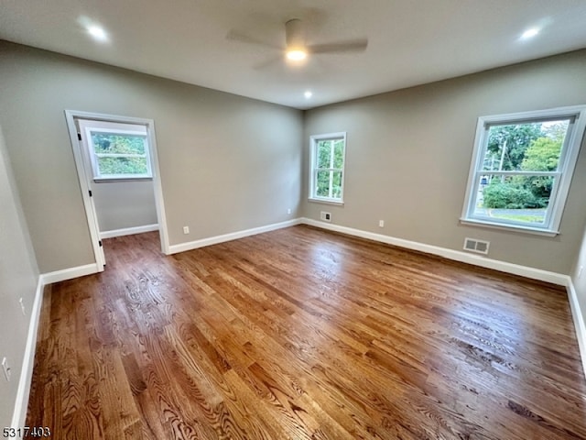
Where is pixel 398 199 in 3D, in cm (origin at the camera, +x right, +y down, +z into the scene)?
(185, -36, 417)

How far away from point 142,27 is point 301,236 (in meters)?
3.77

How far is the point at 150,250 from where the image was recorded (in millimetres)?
4062

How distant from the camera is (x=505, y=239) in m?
3.21

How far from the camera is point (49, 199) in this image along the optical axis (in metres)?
2.82

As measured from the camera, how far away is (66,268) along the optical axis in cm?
301

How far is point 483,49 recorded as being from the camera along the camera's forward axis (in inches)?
100

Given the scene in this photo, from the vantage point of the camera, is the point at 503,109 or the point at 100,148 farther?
the point at 100,148

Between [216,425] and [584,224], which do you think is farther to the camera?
[584,224]

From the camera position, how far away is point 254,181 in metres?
4.82

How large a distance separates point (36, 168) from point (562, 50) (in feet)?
19.4

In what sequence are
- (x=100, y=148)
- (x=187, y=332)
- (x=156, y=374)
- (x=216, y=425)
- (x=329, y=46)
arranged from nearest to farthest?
(x=216, y=425)
(x=156, y=374)
(x=187, y=332)
(x=329, y=46)
(x=100, y=148)

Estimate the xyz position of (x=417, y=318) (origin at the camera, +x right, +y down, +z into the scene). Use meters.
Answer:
(1.17, 0.93, 2.26)

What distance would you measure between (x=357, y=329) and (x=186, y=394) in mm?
1389

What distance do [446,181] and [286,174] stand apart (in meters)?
3.08

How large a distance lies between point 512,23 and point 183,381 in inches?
152

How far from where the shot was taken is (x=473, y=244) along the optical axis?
3459 mm

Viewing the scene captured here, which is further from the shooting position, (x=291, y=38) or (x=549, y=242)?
(x=549, y=242)

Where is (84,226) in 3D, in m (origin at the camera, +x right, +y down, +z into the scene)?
(-2.68, 0.09, 3.07)

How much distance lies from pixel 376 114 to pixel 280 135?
1946mm

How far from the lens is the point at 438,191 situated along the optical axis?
372 cm

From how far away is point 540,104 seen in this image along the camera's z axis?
9.15 feet

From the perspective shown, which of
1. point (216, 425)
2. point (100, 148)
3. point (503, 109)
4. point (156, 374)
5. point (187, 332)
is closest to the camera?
point (216, 425)
